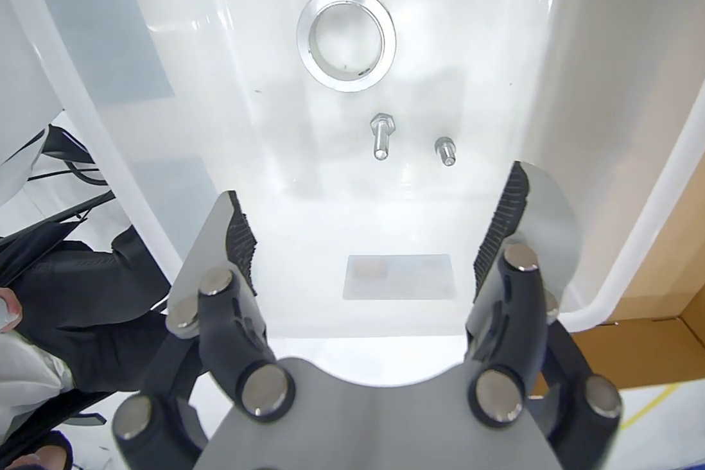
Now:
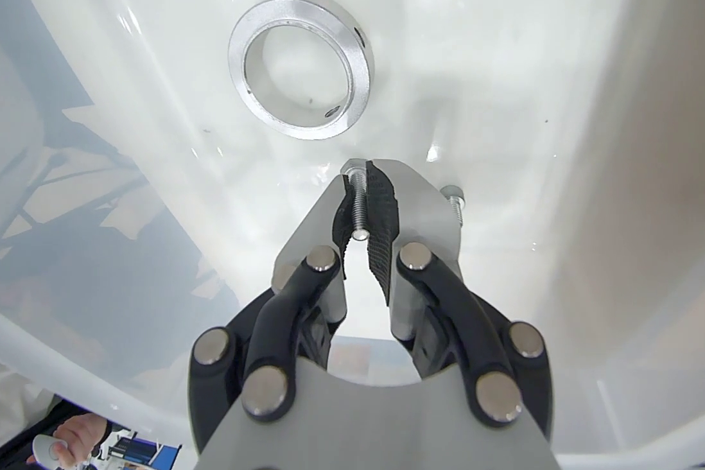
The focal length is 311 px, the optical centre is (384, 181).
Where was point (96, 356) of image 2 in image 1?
[187, 235]
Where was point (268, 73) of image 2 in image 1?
[317, 43]
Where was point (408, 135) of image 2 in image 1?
[414, 94]
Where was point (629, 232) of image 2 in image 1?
[566, 150]
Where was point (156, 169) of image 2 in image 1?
[205, 123]
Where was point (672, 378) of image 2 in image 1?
[598, 227]
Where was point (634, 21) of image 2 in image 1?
[561, 15]
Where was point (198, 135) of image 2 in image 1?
[250, 93]
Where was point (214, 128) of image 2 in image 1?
[265, 87]
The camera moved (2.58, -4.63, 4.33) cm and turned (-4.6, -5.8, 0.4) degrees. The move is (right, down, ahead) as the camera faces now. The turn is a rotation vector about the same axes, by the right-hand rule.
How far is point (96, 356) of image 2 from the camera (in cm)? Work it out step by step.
Same point in image 1: (187, 235)
Lens distortion: too large to triangulate
Depth ~ 9.9 cm
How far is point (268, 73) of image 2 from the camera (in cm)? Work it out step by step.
Same point in image 1: (317, 43)
Lens distortion: small
Corrected for the turn = (317, 43) rotated by (4.6, 5.8, -0.4) degrees = (346, 15)
Disparity in x = 346 - 268 = 78 px
Pixels from centre = 346 - 384 = -38 px
Depth = (focal length * move right - pixels from centre * move ahead) / disparity = (311 * 2.58 - (-38) * 4.33) / 78 = (802.38 - (-164.54)) / 78 = 966.92 / 78 = 12.4 cm
